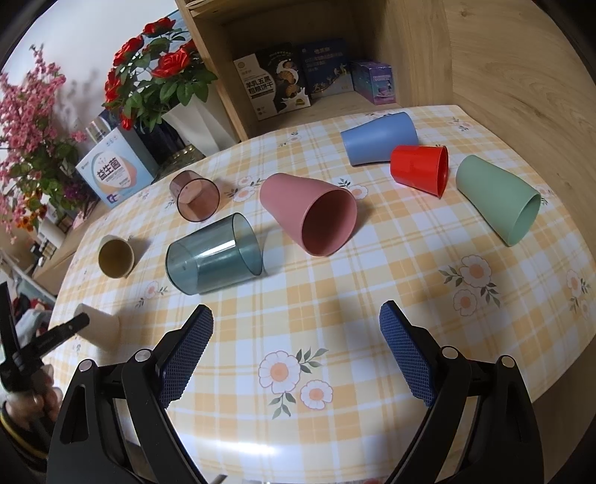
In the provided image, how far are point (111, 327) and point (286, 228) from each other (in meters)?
0.30

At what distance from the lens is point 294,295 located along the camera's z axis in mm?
225

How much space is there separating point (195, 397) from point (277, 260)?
17.6cm

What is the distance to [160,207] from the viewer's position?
436 mm

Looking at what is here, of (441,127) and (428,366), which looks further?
(441,127)

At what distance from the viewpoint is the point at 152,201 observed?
0.47 m

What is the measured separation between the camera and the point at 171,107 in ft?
1.30

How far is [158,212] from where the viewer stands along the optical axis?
0.43 meters

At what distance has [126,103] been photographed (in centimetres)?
30.5

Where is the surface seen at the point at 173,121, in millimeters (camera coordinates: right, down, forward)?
(-287, -300, 436)

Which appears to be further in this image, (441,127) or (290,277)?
(441,127)

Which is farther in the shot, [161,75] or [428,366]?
[161,75]

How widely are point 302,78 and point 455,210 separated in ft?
1.89

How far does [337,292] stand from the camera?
21.4cm

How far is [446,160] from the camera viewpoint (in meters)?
0.24

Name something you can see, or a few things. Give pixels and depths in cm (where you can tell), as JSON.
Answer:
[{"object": "beige cup", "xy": [97, 328]}, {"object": "pink cup", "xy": [308, 216]}, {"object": "blue cup", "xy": [379, 137], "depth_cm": 27.3}, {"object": "teal clear cup", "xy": [212, 256]}, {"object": "red cup", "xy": [421, 169], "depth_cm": 22.7}, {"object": "green cup", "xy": [497, 198]}]

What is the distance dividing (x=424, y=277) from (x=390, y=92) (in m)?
0.55

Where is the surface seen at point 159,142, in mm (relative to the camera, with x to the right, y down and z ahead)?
(-475, -370, 654)
